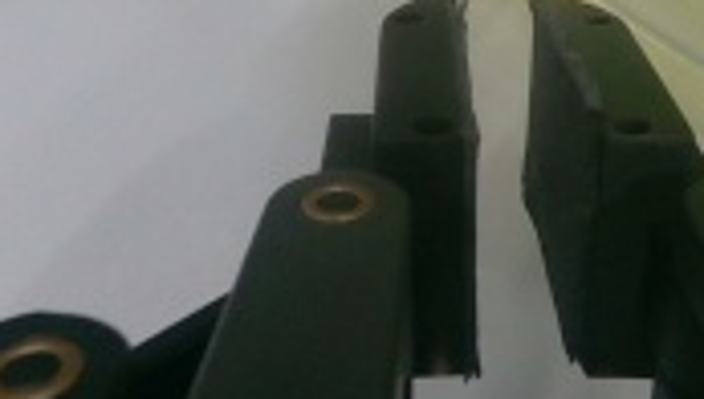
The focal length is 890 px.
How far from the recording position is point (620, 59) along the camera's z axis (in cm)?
9.3

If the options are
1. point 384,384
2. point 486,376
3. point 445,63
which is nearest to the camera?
point 384,384

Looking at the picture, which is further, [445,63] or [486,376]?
[486,376]

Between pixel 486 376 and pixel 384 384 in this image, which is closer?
pixel 384 384

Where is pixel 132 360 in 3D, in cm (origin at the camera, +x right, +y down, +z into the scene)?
(-1.6, 1.1, 6.8)

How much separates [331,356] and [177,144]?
86 millimetres

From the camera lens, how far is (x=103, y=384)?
64 millimetres

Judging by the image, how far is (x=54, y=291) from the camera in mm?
137

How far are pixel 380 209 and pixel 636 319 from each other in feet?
0.095

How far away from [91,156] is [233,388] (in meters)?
0.090

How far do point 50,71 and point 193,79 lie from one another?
0.076 feet

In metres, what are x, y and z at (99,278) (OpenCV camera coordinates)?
(-0.037, 0.011, 0.137)

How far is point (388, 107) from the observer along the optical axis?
86mm

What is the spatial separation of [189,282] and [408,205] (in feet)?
0.215

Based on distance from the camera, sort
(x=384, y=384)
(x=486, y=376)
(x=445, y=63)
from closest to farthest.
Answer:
(x=384, y=384) < (x=445, y=63) < (x=486, y=376)

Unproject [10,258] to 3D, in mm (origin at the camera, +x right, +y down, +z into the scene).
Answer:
(-50, 8, 138)

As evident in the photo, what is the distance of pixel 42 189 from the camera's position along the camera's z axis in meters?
0.141

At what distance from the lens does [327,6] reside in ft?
0.485

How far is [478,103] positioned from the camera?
5.21 inches

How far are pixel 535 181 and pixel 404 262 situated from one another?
0.044 m

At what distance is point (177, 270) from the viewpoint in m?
0.136

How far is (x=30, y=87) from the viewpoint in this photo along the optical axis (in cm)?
14.6
